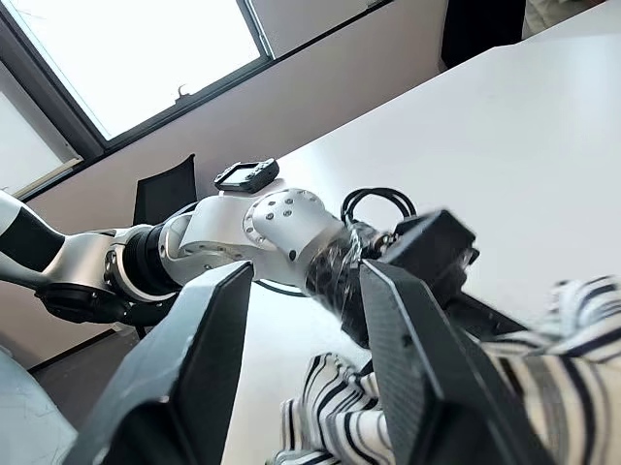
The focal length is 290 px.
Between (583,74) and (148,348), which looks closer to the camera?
(148,348)

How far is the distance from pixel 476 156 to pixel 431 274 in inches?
12.79

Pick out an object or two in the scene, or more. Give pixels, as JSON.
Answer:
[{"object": "striped cloth", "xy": [544, 388]}, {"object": "black chair", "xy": [159, 195]}]

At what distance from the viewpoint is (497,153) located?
0.371 metres

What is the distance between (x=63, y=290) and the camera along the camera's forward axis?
242mm

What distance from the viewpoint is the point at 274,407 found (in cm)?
23.1

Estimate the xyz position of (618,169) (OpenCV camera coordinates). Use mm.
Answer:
(279, -72, 261)

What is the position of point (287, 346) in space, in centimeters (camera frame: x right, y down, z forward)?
(-2.0, 9.0, 27.3)

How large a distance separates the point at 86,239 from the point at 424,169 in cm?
41.1

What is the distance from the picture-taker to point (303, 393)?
21.7 centimetres

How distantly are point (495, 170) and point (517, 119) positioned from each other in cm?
14.2

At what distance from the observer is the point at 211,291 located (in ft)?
0.243

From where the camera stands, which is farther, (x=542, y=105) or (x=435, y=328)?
(x=542, y=105)

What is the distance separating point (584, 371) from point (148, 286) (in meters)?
0.292

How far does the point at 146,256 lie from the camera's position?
0.793 feet

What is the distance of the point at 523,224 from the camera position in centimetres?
26.0

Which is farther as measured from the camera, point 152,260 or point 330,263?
point 152,260

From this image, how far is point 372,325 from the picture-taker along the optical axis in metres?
0.091
